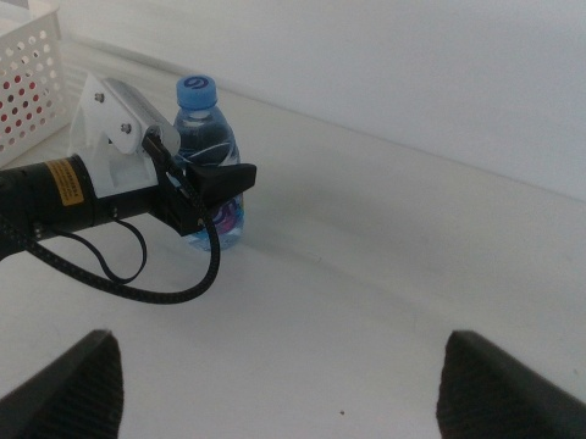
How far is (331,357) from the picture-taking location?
1.467 ft

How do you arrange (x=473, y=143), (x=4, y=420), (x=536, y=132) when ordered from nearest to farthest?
(x=4, y=420)
(x=536, y=132)
(x=473, y=143)

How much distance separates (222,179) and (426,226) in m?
0.238

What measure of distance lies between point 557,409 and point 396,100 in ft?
1.957

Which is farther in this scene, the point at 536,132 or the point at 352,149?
the point at 352,149

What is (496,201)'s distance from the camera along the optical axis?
59.7 cm

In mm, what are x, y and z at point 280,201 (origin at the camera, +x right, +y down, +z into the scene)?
(-14, -19, 591)

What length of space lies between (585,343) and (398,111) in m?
0.319

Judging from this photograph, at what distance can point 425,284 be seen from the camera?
0.511 metres

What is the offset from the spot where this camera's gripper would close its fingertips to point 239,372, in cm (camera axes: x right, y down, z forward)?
(-4.0, 8.9, 31.4)

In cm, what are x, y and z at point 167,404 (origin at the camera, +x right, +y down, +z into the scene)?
(-9.4, 13.9, 41.1)

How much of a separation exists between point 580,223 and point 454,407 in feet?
1.729

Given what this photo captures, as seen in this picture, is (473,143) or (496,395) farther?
(473,143)

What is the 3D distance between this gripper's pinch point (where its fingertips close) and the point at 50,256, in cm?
26.0

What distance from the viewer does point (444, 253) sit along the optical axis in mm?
542

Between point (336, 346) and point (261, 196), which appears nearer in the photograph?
point (336, 346)

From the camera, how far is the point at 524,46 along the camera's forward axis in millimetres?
547

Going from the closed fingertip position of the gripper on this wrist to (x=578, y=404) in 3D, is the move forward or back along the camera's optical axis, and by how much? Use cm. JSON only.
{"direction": "back", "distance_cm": 3.0}

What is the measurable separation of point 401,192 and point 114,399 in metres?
0.524

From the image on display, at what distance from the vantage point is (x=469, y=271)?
0.525 m

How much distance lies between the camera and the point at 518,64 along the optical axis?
0.559 meters

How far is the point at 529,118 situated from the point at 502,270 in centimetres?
17.0

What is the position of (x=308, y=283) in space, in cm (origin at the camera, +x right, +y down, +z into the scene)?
(1.4, 5.9, 51.0)

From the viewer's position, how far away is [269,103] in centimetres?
74.4

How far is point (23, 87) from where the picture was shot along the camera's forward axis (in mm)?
587

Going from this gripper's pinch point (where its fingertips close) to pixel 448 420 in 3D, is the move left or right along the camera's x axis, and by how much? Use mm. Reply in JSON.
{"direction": "right", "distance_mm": 33}

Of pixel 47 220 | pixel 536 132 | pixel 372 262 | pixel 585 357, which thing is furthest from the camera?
pixel 536 132
